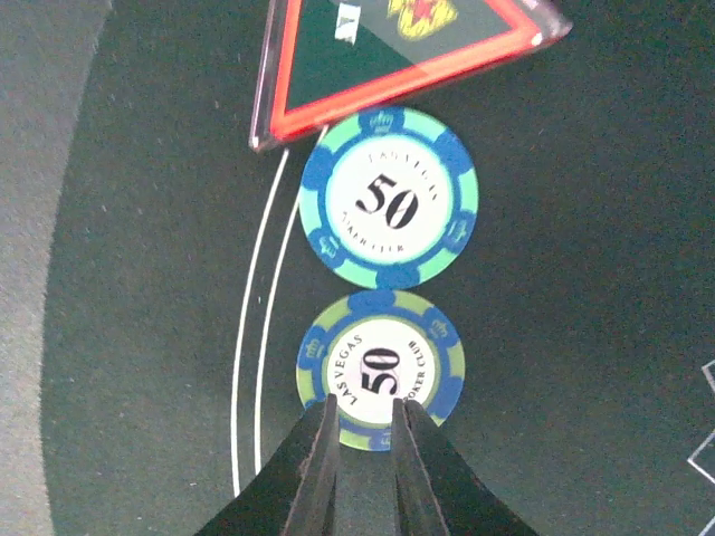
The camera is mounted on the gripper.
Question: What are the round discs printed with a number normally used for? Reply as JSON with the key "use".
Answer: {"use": "placing bets in poker or other casino games"}

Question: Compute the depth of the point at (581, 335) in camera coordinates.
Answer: 10.7 centimeters

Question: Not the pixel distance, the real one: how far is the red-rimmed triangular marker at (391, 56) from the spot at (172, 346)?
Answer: 8.1 centimeters

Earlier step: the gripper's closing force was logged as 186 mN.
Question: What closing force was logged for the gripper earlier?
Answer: The logged closing force was 186 mN.

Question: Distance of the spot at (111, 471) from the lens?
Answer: 10.5 centimeters

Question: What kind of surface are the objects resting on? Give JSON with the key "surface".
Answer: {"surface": "a dark, greenish-black surface with white printed lines"}

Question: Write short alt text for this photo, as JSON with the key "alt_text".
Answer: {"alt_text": "Two poker chips marked 50 on a dark surface, beside a red-edged object and above a dark gripper"}

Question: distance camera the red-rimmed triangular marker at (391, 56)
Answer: 9.1 centimeters

